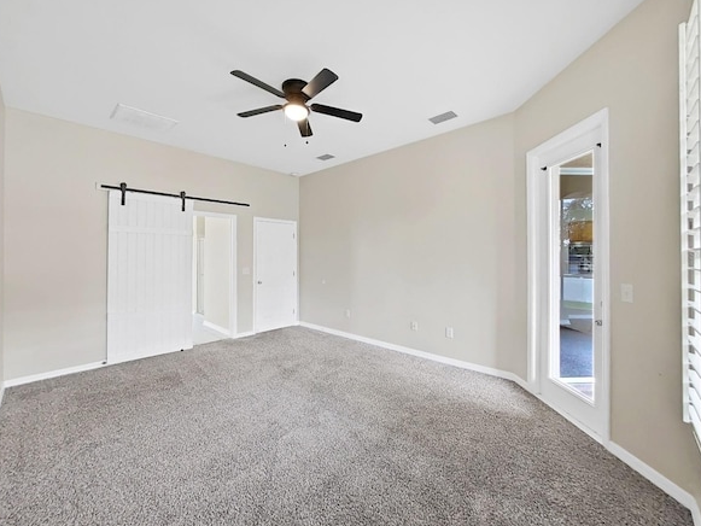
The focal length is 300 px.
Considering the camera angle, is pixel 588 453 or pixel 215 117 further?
pixel 215 117

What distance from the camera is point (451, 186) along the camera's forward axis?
3.80m

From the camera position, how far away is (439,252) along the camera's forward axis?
3.95 metres

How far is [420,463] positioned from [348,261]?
11.2 feet

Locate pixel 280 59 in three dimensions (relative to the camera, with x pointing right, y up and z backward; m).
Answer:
(-0.56, 1.64, -2.36)

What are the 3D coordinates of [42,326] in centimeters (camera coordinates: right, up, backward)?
(-343, -70, -335)

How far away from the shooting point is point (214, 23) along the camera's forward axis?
2.00 m

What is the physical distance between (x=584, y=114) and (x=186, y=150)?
15.6 feet

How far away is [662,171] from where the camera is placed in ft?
5.86

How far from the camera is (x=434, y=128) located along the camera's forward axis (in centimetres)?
372

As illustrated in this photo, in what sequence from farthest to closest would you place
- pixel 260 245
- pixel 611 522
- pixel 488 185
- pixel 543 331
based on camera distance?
pixel 260 245, pixel 488 185, pixel 543 331, pixel 611 522

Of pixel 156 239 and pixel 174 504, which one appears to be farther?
pixel 156 239

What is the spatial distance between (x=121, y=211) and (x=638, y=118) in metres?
5.18

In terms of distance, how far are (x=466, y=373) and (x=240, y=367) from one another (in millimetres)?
2717

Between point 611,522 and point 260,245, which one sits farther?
point 260,245

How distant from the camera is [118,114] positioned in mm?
3273

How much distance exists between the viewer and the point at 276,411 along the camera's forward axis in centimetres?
269

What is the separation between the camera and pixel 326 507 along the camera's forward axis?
168 cm

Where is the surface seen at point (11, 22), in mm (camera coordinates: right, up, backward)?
(-2280, 1622, -1961)

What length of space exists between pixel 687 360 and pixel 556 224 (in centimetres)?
151

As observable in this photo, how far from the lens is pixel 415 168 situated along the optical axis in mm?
4178

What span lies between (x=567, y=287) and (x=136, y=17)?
3943 millimetres

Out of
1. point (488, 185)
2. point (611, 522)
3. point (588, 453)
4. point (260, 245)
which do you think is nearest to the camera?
point (611, 522)
